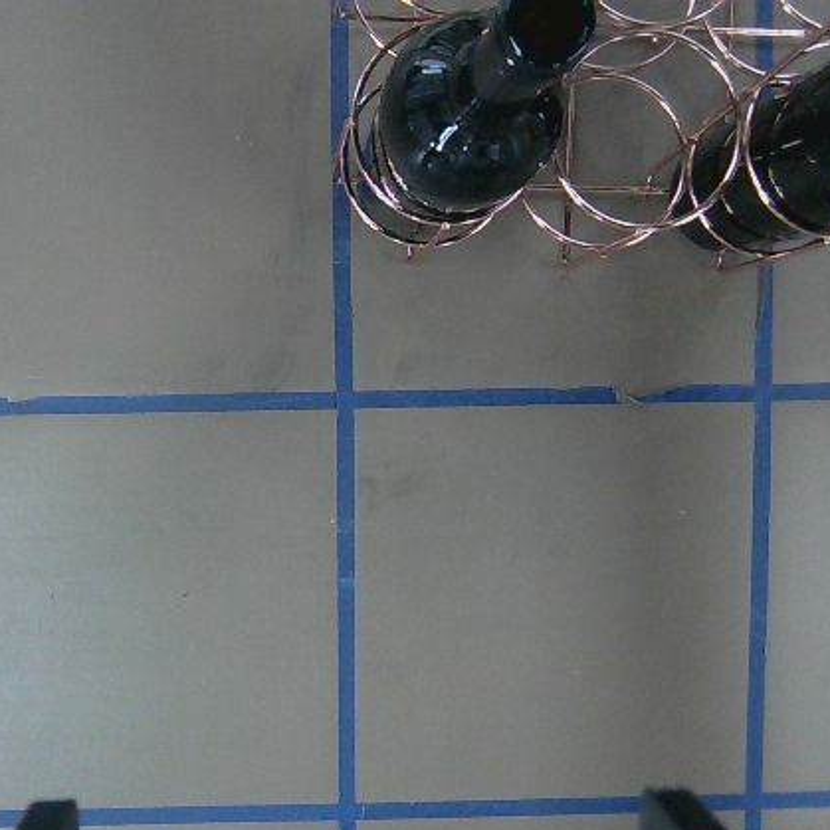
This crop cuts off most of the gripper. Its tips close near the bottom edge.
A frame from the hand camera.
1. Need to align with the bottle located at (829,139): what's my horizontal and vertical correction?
right by 20.2 cm / up by 17.2 cm
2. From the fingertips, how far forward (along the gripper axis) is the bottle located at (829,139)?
roughly 21.5 cm
